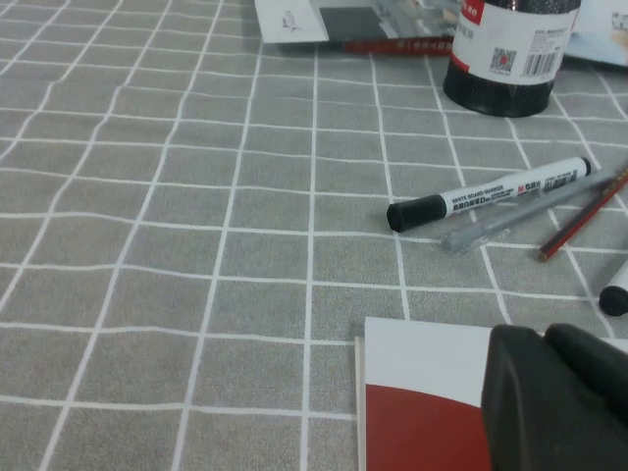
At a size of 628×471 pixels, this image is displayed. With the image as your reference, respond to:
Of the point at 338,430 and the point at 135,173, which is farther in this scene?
the point at 135,173

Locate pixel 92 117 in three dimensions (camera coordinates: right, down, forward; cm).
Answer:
(-15.0, -8.8, 41.7)

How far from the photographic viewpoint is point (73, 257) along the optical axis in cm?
30.8

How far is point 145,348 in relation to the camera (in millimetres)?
267

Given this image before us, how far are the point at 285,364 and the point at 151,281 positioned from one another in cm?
8.4

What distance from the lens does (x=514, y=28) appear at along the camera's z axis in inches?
16.06

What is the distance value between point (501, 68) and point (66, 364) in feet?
1.130

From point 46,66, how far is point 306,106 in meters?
0.211

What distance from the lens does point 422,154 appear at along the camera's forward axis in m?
0.402

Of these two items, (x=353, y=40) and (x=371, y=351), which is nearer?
(x=371, y=351)

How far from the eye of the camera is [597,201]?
0.361 metres

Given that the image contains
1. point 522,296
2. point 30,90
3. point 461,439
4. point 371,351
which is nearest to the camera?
point 461,439

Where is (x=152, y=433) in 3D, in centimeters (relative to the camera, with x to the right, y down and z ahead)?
(-6.1, 7.5, 23.6)

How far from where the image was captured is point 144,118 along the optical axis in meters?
0.419

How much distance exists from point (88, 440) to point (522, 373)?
0.623 ft

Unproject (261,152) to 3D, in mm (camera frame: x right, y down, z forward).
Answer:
(-31, -60, 393)

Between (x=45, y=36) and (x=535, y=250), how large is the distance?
1.446ft

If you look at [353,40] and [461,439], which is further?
[353,40]

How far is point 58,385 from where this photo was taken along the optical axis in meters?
0.251

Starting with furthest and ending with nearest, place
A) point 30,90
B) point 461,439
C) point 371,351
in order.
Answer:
point 30,90 → point 371,351 → point 461,439

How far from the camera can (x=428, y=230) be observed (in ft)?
1.117

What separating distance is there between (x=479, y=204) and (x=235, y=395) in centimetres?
19.2

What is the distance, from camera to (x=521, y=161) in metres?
0.403
